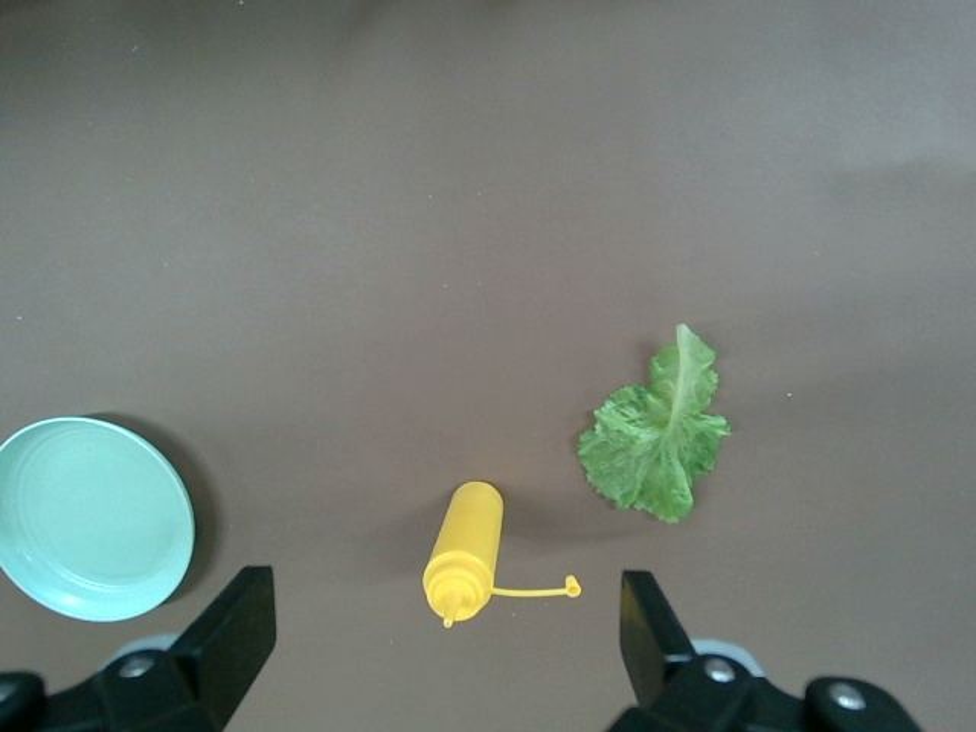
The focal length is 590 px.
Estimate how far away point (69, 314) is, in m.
0.521
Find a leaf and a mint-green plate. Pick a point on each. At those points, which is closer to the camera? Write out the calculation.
Leaf: at (651, 441), depth ≈ 49.6 cm
Mint-green plate: at (96, 511), depth ≈ 54.8 cm
Comparison: 49.6 < 54.8
Closer to the camera: leaf
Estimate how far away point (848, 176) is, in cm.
46.4
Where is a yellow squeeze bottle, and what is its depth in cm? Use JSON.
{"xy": [459, 575], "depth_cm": 38.5}
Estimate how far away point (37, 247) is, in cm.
51.2
